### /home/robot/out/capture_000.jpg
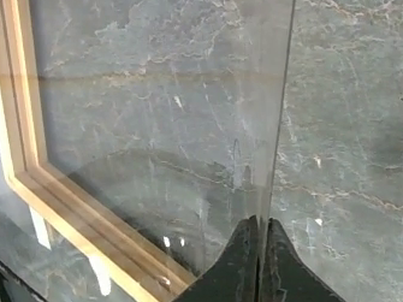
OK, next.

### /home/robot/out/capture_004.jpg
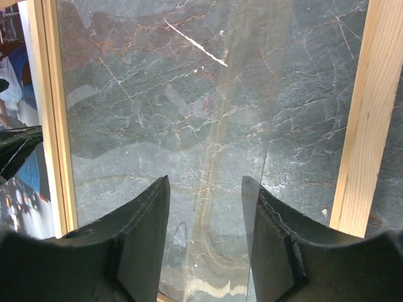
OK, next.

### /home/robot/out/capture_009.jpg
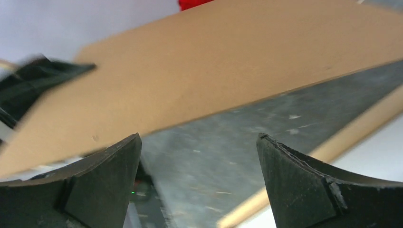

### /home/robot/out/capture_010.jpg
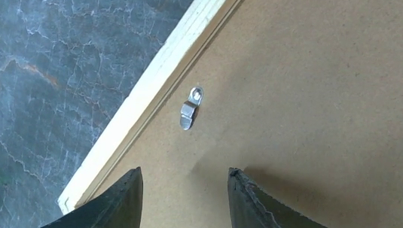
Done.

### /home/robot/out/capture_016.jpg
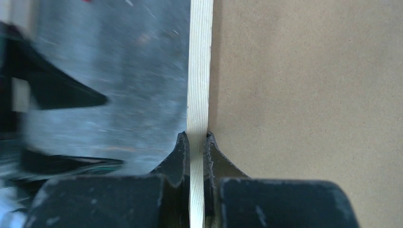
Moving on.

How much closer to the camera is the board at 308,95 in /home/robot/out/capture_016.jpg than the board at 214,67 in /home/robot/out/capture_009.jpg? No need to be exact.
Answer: 39 millimetres
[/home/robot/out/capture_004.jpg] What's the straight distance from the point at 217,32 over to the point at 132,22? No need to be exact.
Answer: 86 millimetres
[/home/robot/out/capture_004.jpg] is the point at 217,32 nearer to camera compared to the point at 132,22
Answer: yep
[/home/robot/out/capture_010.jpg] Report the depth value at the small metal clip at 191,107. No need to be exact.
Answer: 170 millimetres
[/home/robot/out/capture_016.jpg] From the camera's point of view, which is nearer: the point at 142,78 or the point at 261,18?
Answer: the point at 261,18
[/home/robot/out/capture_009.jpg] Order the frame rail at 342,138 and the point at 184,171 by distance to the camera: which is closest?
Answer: the frame rail at 342,138
